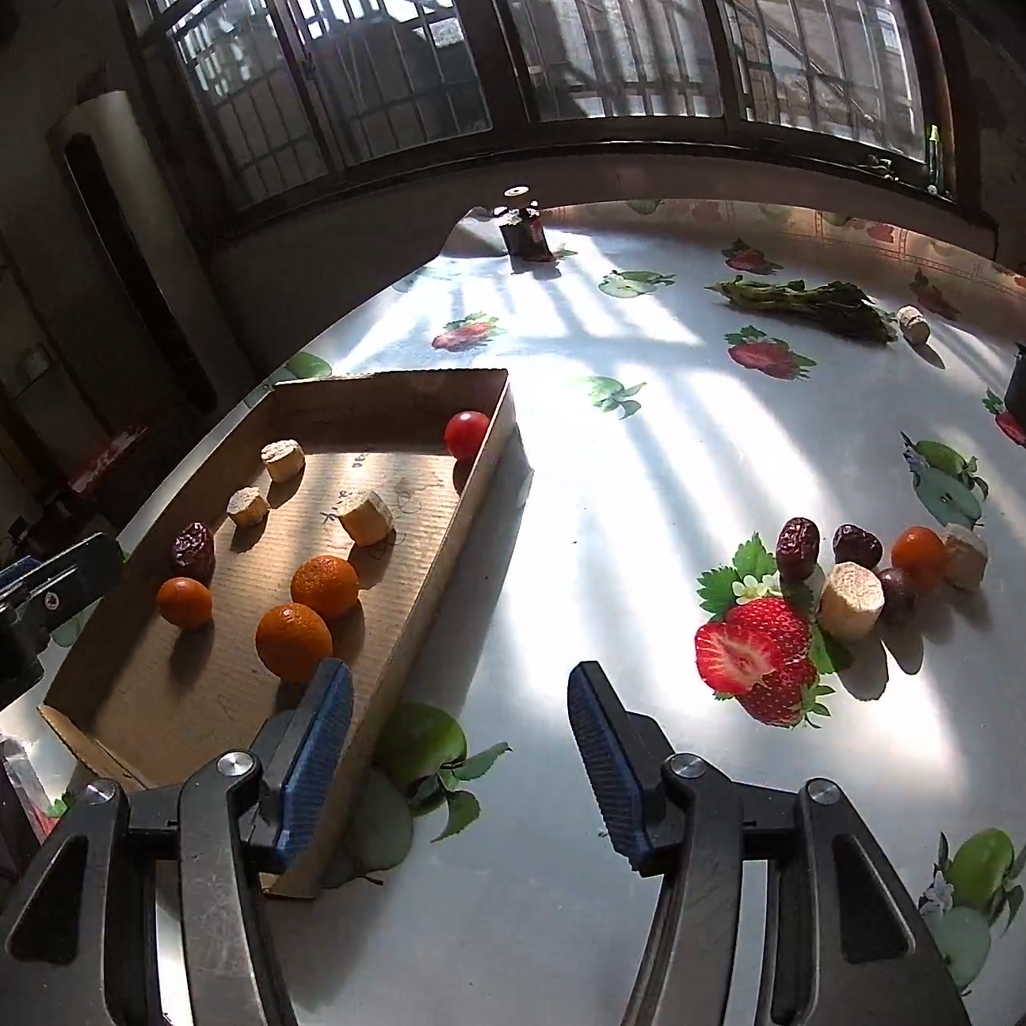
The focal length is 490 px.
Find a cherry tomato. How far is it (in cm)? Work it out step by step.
Position in the image: (467, 426)
Endpoints: (455, 458), (473, 411)
Size in pixels = sqrt((473 - 455)^2 + (458 - 411)^2) = 50 px
Real size ≈ 3.0 cm
Depth = focal length * real size / size in pixels = 490 * 3.0 / 50 = 29.4 cm
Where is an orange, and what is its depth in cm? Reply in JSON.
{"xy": [291, 638], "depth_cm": 19.9}
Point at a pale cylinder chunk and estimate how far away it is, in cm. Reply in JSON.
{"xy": [850, 605], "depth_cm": 14.6}
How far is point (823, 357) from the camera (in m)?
0.289
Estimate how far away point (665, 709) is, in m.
0.169
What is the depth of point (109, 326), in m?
1.381
